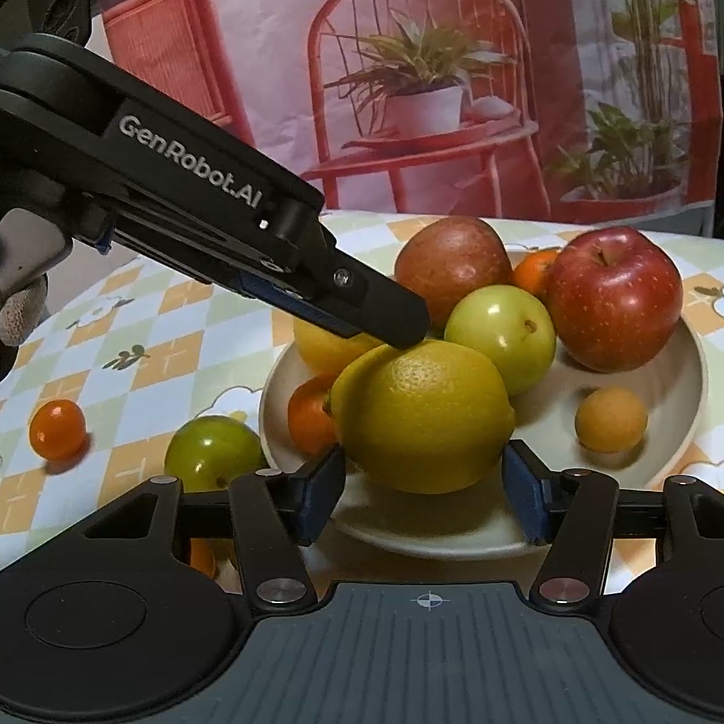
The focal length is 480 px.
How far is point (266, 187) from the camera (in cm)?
9.0
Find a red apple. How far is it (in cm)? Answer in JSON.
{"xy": [615, 289], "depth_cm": 17.7}
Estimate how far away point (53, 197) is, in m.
0.094
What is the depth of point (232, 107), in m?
0.719
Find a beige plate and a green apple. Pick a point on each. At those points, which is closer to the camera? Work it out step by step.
Beige plate: pixel (469, 524), depth ≈ 15.9 cm
Green apple: pixel (501, 321), depth ≈ 19.1 cm
Depths: 15.9 < 19.1
Closer to the camera: beige plate
